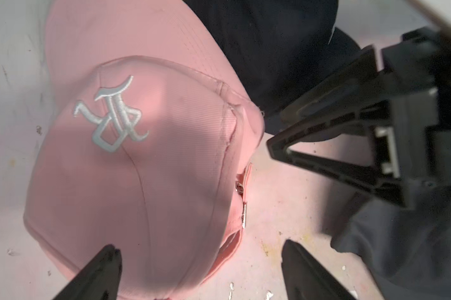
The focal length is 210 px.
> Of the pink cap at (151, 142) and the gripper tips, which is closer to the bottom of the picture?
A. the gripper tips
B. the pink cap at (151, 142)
A. the gripper tips
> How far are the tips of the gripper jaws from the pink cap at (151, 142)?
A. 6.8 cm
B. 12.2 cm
A. 6.8 cm
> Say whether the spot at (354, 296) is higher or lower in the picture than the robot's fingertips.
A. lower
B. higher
A. lower
